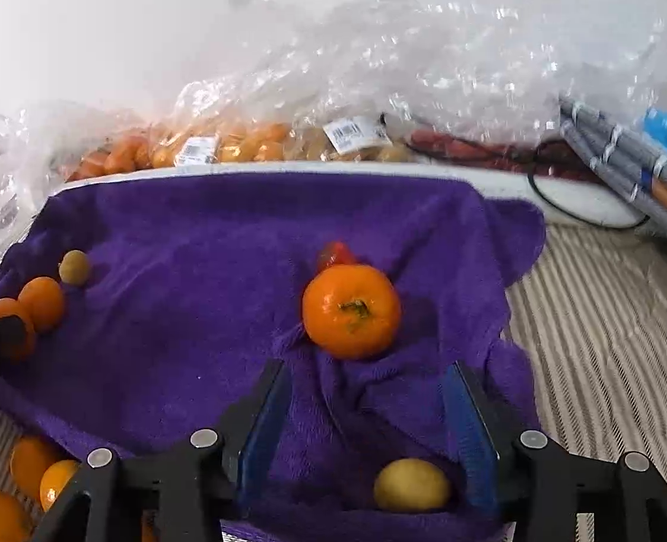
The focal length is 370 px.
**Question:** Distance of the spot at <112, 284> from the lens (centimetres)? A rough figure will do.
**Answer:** 23

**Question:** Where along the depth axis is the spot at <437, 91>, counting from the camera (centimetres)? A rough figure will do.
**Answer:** 29

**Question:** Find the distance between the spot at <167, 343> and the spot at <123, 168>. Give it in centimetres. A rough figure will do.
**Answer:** 28

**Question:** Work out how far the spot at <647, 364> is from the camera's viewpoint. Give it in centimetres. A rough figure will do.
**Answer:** 14

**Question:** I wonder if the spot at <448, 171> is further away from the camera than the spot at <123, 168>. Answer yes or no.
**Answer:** no

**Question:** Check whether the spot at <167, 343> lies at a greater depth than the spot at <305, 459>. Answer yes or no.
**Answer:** yes

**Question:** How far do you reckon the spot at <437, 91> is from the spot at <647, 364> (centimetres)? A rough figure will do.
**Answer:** 27

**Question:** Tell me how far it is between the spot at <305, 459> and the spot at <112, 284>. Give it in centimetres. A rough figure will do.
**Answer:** 19

